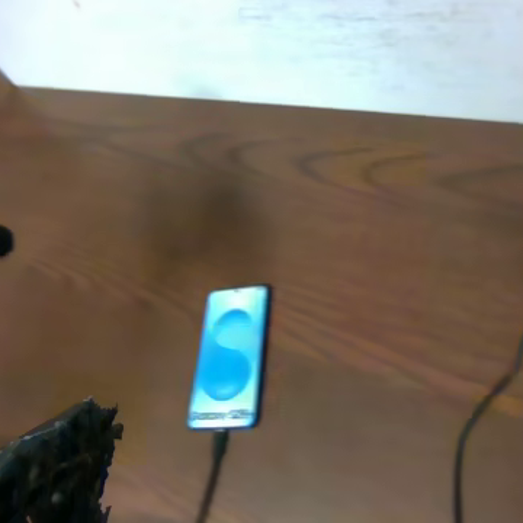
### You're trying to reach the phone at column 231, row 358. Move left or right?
left

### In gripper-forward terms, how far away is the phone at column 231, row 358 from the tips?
13.3 in

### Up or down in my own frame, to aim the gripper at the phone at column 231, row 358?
down

